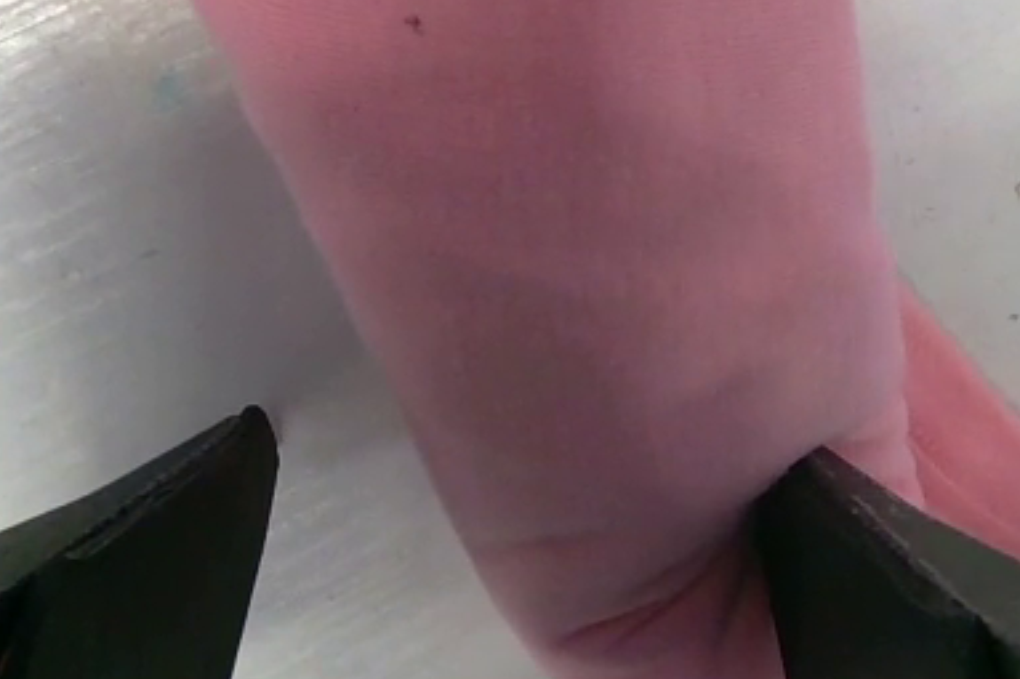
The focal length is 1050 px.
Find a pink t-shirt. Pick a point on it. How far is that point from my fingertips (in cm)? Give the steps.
Where the fingertips would meet: pixel (511, 445), depth ≈ 14.9 cm
Pink t-shirt: pixel (557, 158), depth ≈ 12.3 cm
Forward = object depth - fingertip depth = 12.3 - 14.9 = -2.6 cm
Right of the fingertips ≈ 0.7 cm
Down from the fingertips ≈ -3.7 cm
Distance = √(forward² + right² + down²) = √((-2.6)² + 0.7² + (-3.7)²) = 4.6 cm
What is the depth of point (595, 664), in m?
0.15
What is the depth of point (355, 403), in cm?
15.6
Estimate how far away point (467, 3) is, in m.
0.12
